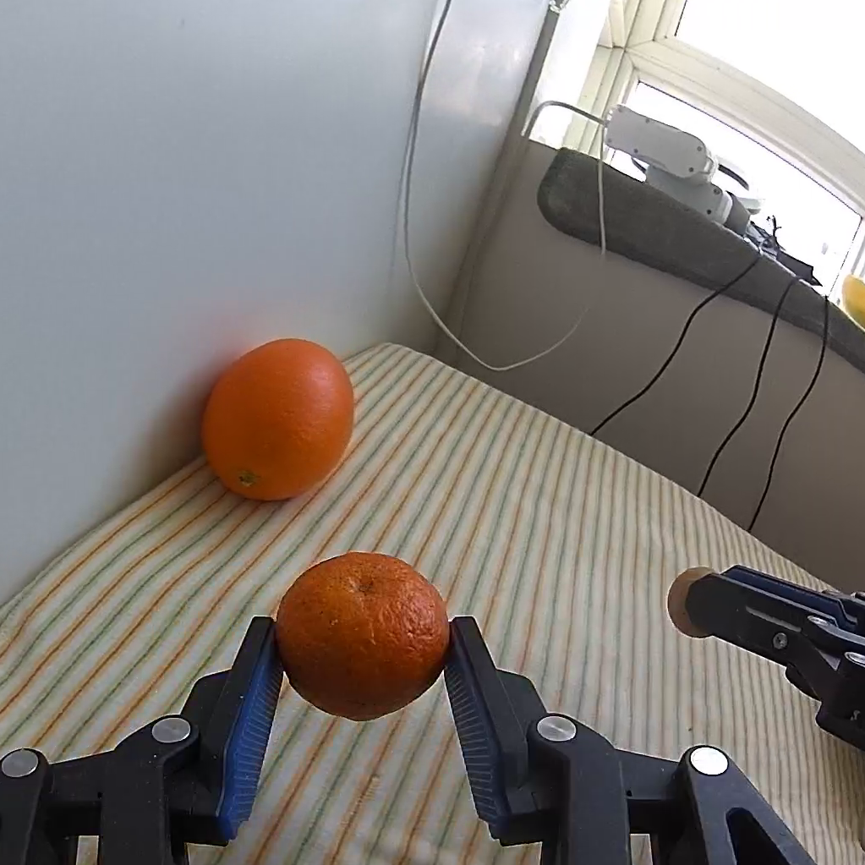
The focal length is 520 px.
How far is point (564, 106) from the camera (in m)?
0.40
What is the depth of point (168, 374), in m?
0.19
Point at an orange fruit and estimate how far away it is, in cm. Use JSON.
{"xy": [362, 627], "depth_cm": 9.9}
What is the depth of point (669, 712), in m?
0.18
